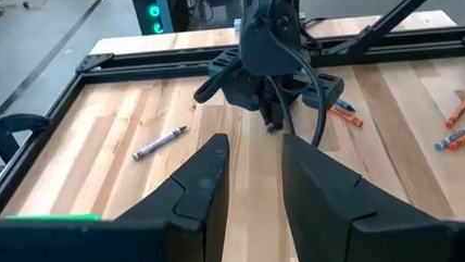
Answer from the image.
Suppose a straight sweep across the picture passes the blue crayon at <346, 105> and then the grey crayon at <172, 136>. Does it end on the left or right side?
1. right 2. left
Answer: 2
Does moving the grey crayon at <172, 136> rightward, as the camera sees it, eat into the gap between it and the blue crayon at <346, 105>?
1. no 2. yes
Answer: 2
